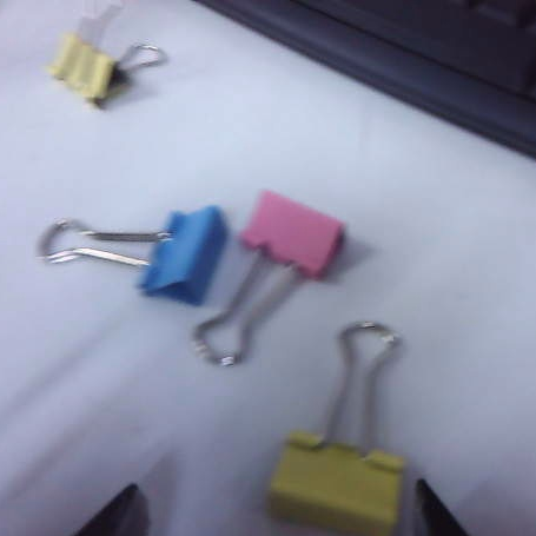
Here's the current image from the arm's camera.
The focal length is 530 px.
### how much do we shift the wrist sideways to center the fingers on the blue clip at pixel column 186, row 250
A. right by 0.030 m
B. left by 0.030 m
B

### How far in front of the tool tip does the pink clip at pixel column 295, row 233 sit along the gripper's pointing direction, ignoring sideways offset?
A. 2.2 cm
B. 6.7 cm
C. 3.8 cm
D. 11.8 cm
B

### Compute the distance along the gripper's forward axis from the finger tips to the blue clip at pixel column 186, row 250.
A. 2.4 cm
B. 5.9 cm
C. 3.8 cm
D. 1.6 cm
B

